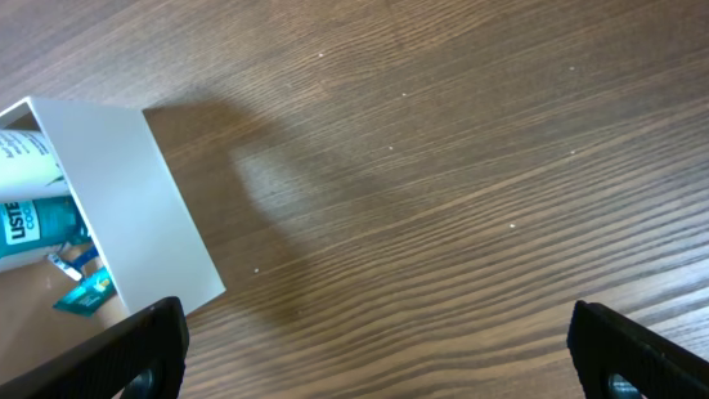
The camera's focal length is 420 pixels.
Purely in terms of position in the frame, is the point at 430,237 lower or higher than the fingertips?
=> Higher
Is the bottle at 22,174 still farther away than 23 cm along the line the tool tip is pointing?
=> No
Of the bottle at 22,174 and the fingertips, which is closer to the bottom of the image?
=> The fingertips
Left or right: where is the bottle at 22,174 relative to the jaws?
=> Left
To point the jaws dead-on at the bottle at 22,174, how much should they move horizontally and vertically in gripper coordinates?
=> 24.3 cm to the left and 4.7 cm down
